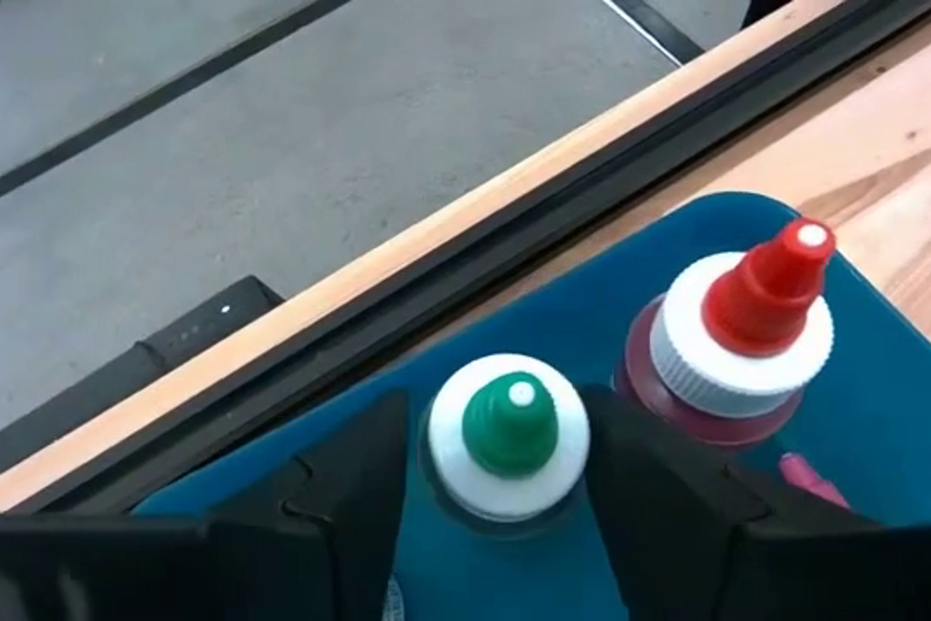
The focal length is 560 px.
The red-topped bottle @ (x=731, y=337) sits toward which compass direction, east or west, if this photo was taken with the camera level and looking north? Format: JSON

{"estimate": "east"}

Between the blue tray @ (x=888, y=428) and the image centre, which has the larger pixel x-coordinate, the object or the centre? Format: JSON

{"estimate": "the object"}

